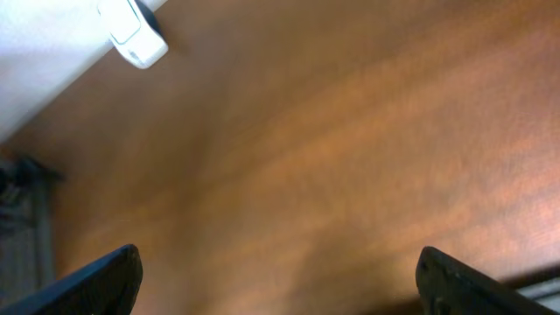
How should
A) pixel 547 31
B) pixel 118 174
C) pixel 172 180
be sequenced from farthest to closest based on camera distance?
pixel 118 174
pixel 172 180
pixel 547 31

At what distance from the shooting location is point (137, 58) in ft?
1.986

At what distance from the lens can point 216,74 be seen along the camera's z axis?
1.791 ft

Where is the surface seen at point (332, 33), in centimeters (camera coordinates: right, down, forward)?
(8.8, -20.0, 46.0)

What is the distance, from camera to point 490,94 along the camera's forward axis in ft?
1.157

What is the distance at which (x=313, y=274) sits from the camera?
1.323ft

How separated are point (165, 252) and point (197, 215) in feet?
0.313

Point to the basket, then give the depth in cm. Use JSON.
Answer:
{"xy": [22, 220], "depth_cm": 62.3}

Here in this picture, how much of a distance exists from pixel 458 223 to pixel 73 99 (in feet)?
2.892

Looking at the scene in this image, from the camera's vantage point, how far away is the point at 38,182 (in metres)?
0.693

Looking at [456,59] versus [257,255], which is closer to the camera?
[456,59]

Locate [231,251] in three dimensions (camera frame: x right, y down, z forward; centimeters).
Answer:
(-7.6, 15.5, 46.4)

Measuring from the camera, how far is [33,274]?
1.961ft

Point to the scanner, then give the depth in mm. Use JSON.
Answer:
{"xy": [132, 31], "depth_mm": 575}

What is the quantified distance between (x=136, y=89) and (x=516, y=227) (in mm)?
711

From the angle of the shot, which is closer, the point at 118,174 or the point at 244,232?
the point at 244,232

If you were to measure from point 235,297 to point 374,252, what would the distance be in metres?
0.228

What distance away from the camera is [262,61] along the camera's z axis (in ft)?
1.663

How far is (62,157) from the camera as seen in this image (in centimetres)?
70.9
